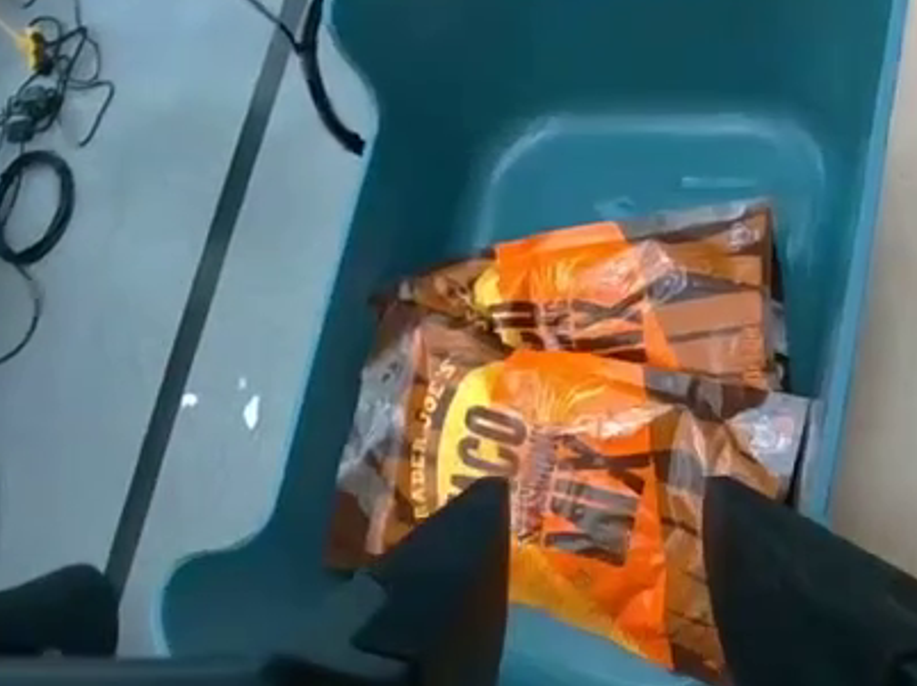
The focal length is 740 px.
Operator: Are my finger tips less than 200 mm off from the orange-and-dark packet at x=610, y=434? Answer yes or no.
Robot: Yes
